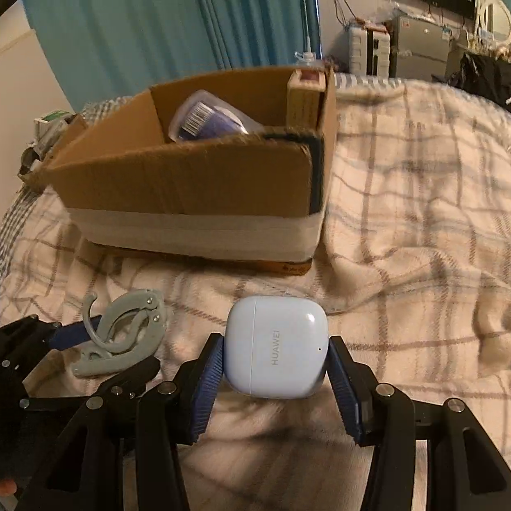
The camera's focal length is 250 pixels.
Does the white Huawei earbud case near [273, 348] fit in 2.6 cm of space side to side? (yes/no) No
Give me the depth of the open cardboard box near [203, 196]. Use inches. About 5.0 in
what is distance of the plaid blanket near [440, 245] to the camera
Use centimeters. About 16.7 cm
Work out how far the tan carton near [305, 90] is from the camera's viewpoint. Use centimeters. About 15.9 cm
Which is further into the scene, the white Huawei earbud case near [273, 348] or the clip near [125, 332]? The clip
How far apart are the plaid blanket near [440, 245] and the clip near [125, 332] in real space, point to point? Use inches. About 10.1 in
